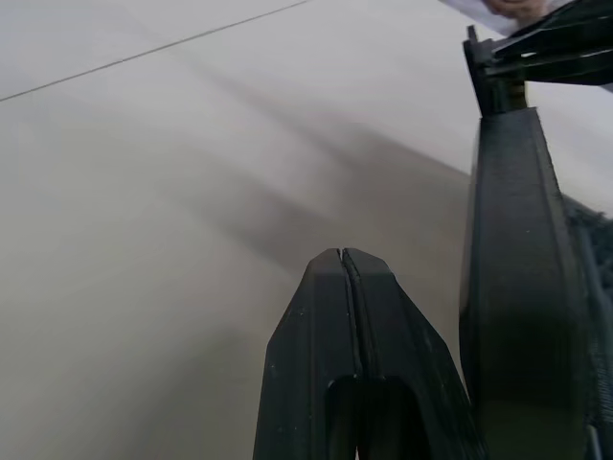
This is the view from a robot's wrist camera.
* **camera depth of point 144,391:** 0.094m
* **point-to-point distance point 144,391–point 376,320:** 0.065m
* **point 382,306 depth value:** 0.069m
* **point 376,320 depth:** 0.066m
